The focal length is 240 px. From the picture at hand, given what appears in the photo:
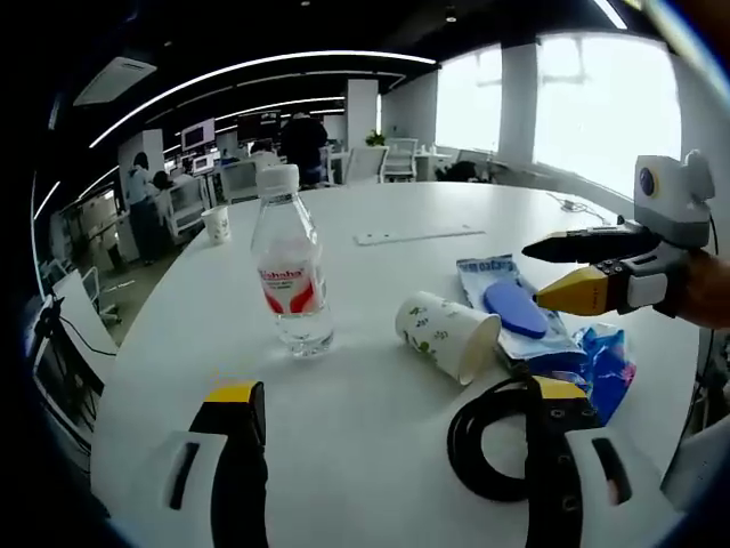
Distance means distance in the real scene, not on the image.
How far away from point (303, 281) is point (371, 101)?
549.5 centimetres

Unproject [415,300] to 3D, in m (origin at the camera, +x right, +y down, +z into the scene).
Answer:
(0.027, 0.018, 0.223)

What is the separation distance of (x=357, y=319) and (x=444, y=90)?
4.56m

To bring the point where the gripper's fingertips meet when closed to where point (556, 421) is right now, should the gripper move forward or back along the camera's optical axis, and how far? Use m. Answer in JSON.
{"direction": "back", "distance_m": 0.065}

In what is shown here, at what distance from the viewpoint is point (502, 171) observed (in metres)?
2.31

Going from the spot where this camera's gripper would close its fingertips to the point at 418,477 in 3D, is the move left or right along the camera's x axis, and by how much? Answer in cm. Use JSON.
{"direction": "right", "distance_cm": 2.5}

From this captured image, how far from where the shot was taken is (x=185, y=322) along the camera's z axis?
25.4cm

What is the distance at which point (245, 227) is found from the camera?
0.56m

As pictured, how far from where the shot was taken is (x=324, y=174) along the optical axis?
2481mm

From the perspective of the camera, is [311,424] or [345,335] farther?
[345,335]

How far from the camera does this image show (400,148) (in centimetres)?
291.8

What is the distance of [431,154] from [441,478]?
3404 millimetres

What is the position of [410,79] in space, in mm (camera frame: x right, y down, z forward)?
(504, -4372, 3871)

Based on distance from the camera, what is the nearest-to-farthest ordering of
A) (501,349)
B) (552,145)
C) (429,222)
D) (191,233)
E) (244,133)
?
(501,349)
(429,222)
(552,145)
(191,233)
(244,133)

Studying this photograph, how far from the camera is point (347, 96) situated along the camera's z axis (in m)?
3.93

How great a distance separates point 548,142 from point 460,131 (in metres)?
1.72

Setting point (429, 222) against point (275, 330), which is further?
point (429, 222)

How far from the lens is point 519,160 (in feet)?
7.56

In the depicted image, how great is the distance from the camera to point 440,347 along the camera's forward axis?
0.18m

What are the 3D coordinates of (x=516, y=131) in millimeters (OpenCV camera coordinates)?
(1569, -1807, 2209)

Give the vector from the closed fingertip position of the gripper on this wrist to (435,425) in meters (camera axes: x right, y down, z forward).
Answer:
(0.042, 0.067, 0.044)

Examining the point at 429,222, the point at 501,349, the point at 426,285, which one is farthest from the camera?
the point at 429,222

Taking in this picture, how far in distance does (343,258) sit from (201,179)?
255.2 cm

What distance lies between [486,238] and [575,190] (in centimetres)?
210.7

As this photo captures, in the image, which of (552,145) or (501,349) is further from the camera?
(552,145)

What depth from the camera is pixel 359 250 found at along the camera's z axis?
1.404 ft

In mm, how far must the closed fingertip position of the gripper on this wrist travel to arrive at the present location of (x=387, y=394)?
86
